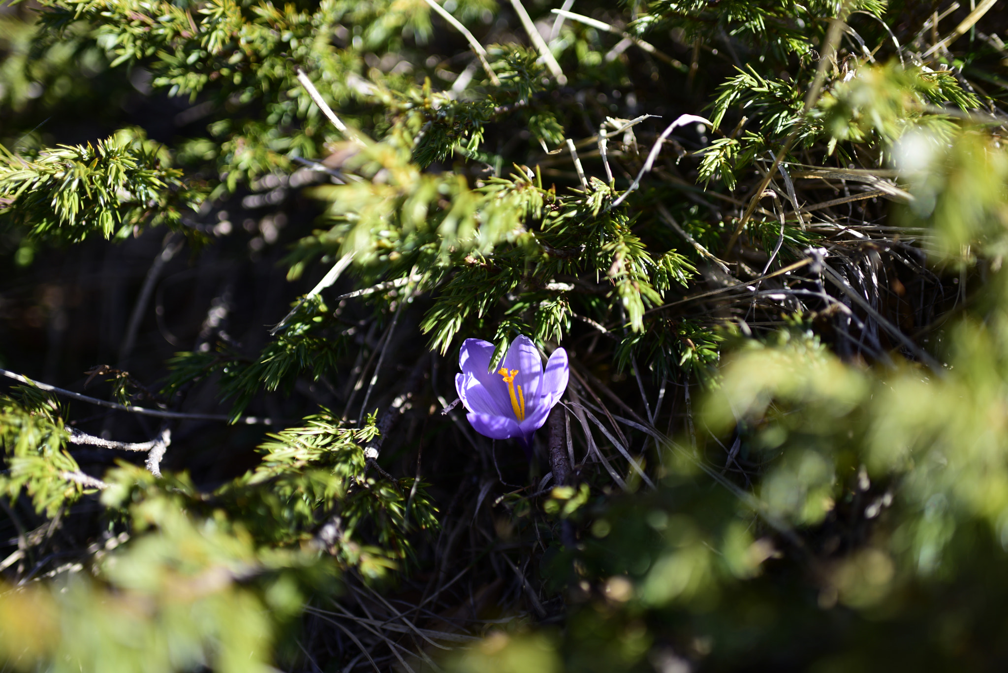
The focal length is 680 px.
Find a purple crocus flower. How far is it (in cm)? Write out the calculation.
Location: (510, 389)
Edge pixels: (455, 385), (564, 390)
Apparent size = √((564 − 455)² + (390 − 385)²) = 109 px
True size ≈ 4.1 cm
Distance = focal length × true size ÷ apparent size = 680 × 4.1 ÷ 109 = 25.6 cm
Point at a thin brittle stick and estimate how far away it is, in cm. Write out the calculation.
Location: (625, 36)
Edge pixels: (551, 9), (688, 69)
Apparent size = √((688 − 551)² + (69 − 9)²) = 150 px
True size ≈ 6.7 cm
Distance = focal length × true size ÷ apparent size = 680 × 6.7 ÷ 150 = 30.4 cm
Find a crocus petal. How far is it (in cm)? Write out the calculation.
Location: (478, 369)
Edge pixels: (466, 339), (503, 414)
Apparent size = √((503 − 466)² + (414 − 339)²) = 84 px
True size ≈ 3.2 cm
Distance = focal length × true size ÷ apparent size = 680 × 3.2 ÷ 84 = 25.9 cm
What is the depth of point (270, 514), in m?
0.195
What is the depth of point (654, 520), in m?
0.184
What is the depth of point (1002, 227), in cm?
18.9
